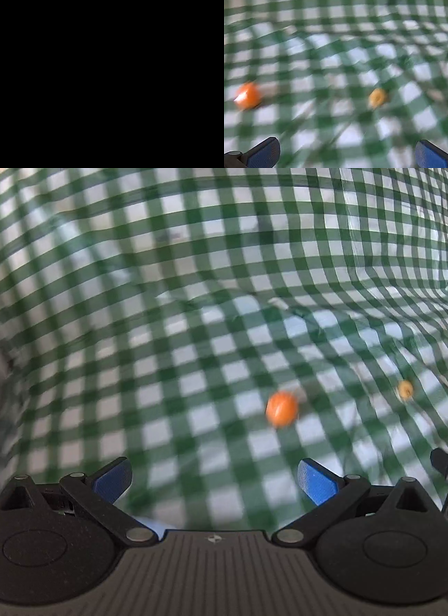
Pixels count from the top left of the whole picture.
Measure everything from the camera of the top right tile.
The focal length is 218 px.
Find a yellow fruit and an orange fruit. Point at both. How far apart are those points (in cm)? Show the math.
Yellow fruit: pixel (377, 98), depth ≈ 33.7 cm
Orange fruit: pixel (248, 95), depth ≈ 30.5 cm
Gap across the image ≈ 19.6 cm
Depth gap = 33.7 - 30.5 = 3.2 cm
Straight-line distance = √(gap across the image² + depth gap²) = √(19.6² + 3.2²) = 19.9 cm
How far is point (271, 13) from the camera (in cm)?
46.8
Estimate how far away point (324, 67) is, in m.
0.40
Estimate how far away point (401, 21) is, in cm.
51.4
